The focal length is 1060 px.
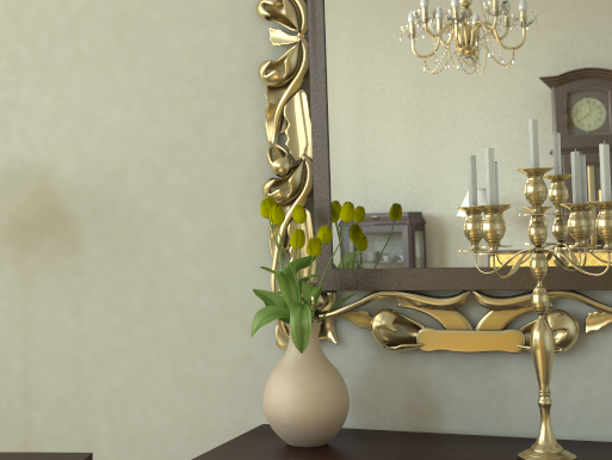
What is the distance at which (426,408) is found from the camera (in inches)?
110

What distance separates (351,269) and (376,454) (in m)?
0.52

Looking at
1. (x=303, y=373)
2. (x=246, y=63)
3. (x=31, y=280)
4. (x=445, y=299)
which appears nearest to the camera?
(x=303, y=373)

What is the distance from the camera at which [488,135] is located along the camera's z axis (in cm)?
269

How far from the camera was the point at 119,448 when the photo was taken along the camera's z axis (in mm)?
3106

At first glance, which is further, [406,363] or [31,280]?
[31,280]

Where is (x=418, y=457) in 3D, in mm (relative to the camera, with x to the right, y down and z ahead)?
(252, 514, 2459)

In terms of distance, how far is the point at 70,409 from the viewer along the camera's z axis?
10.4 feet

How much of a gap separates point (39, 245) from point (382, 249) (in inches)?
42.8

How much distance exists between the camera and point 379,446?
258 cm

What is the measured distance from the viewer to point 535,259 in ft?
7.93

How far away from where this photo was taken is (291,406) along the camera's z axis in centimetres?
252

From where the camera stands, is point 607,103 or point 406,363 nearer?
point 607,103

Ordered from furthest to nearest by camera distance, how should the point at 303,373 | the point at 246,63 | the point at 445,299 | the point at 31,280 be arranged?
the point at 31,280
the point at 246,63
the point at 445,299
the point at 303,373

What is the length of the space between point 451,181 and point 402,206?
0.14 metres

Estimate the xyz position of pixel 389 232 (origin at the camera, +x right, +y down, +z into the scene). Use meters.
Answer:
(0.21, 0.01, 2.78)

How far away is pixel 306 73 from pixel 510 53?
539 mm

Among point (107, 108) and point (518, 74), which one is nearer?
point (518, 74)

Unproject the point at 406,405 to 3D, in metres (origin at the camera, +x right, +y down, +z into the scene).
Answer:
(0.26, 0.46, 2.82)

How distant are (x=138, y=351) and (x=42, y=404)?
0.38 meters

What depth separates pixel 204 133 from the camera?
3000 mm

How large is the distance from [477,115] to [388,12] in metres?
0.36

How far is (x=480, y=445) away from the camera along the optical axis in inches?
102
